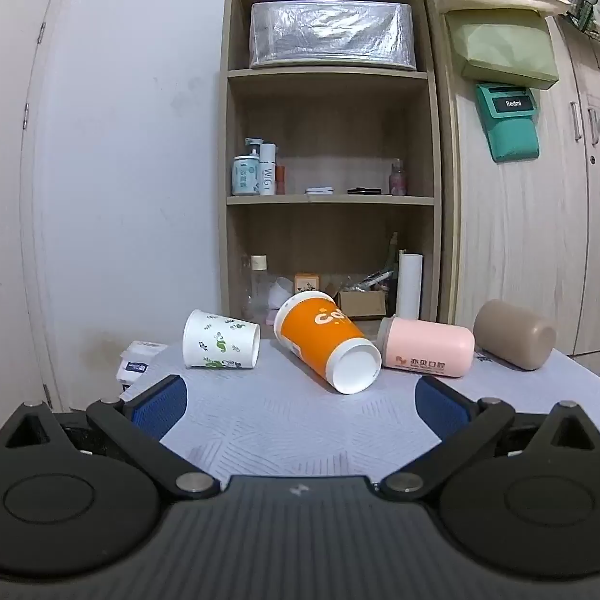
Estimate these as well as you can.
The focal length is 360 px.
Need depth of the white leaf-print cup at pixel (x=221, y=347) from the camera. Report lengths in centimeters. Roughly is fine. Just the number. 39
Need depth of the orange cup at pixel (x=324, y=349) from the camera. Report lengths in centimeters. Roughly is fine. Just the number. 37
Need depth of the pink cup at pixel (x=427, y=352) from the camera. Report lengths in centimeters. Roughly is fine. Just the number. 39
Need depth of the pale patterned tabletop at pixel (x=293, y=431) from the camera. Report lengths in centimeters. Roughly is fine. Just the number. 30
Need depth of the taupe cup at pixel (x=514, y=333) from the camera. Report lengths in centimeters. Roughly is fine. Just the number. 39
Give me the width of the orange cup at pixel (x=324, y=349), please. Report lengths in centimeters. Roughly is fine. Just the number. 7
